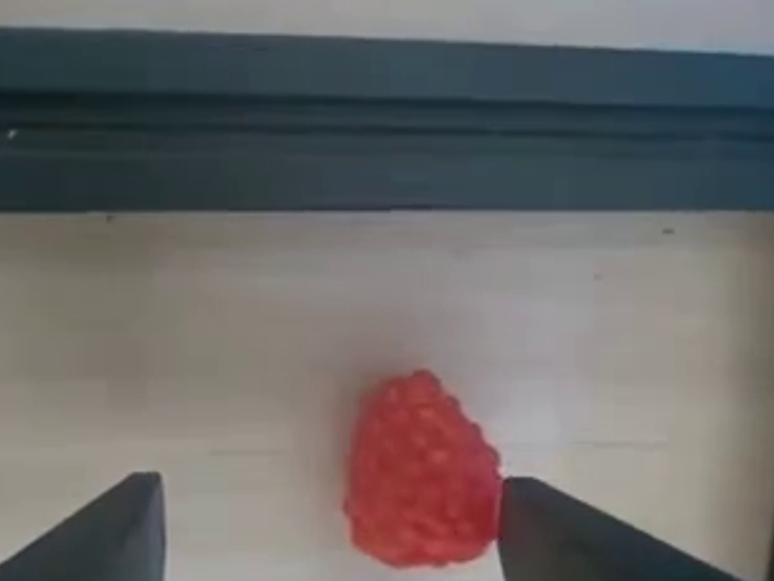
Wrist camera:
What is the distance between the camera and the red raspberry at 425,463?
0.117 meters.
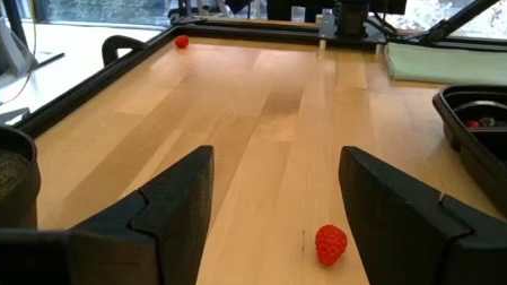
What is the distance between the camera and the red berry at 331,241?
0.282 meters.
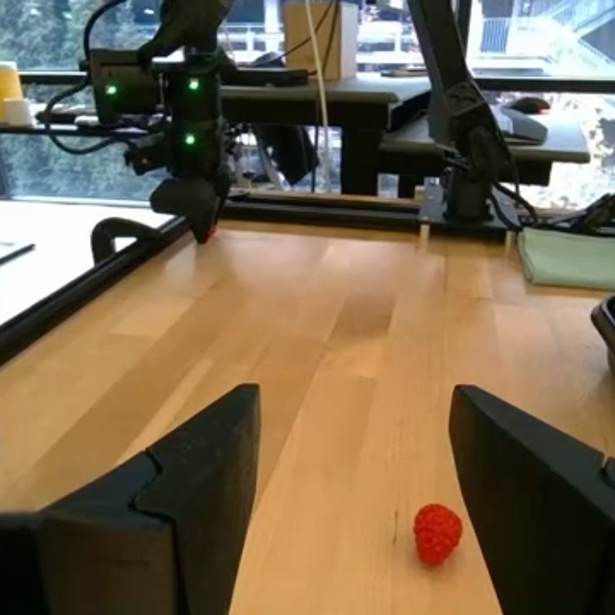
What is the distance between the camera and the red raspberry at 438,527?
0.283 meters.
